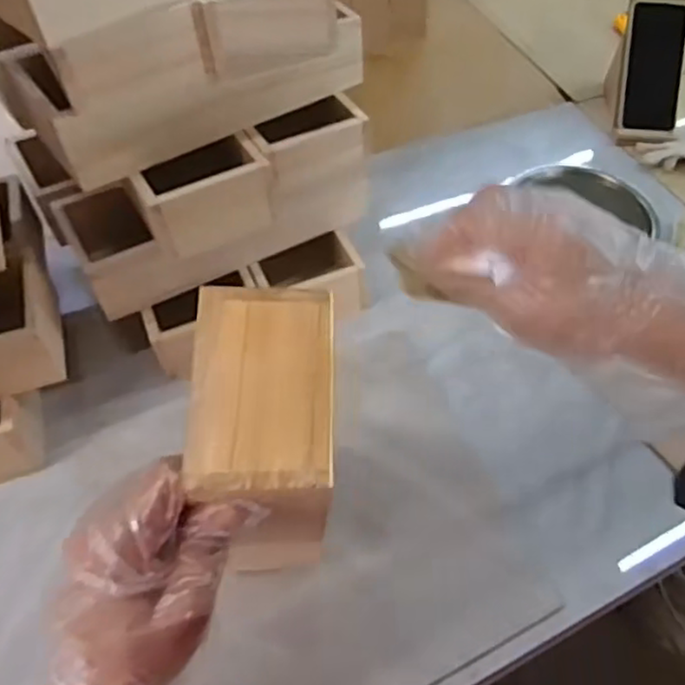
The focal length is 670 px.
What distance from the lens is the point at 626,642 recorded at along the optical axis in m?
1.054

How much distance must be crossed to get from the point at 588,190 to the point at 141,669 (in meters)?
0.612

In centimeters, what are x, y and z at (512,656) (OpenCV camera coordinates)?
(12.9, 23.3, 50.1)

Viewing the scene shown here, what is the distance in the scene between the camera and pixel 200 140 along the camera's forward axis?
57.4cm

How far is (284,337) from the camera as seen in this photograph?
0.334 m

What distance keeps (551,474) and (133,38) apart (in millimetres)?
471

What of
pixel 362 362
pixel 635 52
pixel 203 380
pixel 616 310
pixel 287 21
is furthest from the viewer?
pixel 635 52

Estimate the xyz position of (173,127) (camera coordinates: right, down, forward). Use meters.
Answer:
(-0.129, -0.171, 0.552)

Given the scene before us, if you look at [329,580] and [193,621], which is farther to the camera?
[329,580]

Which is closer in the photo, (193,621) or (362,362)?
(193,621)

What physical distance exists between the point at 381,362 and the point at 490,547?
0.647ft

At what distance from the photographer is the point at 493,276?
31.6 centimetres

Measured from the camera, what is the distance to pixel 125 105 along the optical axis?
512mm

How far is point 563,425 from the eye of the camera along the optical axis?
595 millimetres

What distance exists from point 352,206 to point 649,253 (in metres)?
0.432

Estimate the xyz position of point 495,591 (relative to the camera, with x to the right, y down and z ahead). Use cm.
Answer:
(12.3, 19.6, 53.0)

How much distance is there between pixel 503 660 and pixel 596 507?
0.477ft

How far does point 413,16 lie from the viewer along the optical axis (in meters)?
1.036

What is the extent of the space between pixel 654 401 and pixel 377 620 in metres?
0.329

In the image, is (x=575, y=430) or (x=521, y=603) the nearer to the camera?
(x=521, y=603)

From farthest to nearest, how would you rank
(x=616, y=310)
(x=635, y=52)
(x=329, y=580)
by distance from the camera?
(x=635, y=52) → (x=329, y=580) → (x=616, y=310)

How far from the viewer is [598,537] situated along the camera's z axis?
0.539m

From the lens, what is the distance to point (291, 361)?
329mm
